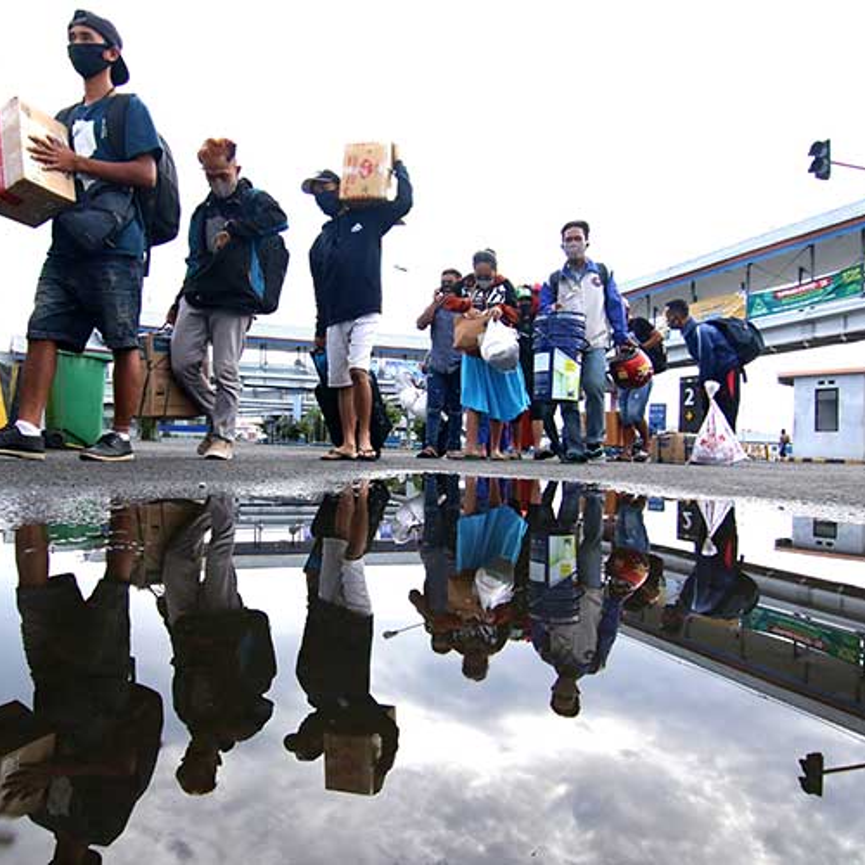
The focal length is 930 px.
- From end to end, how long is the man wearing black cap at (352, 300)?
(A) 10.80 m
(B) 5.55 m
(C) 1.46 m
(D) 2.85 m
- (C) 1.46 m
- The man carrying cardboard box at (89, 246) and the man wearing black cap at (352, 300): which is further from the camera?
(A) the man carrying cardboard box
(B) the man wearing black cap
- (B) the man wearing black cap
